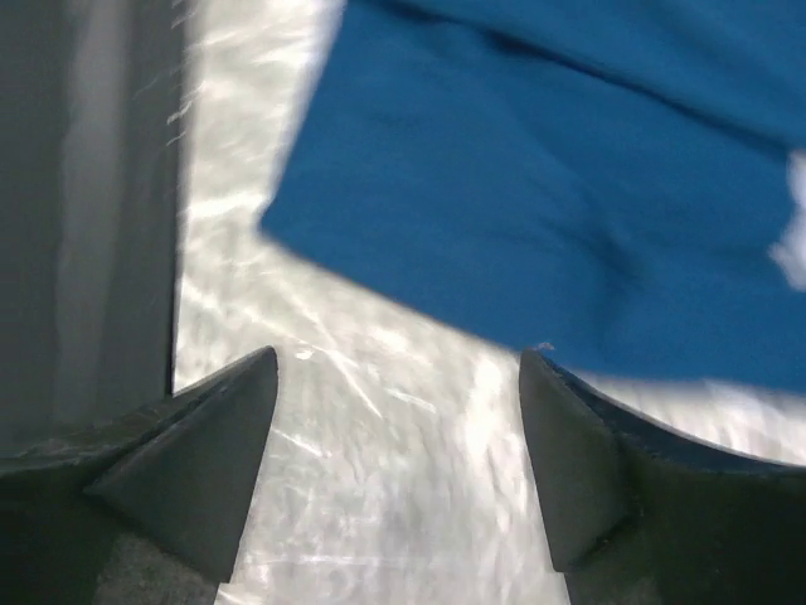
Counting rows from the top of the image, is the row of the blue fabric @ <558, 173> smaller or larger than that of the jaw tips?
smaller
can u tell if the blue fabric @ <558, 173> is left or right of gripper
right
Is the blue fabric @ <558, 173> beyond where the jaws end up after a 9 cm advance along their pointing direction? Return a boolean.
true
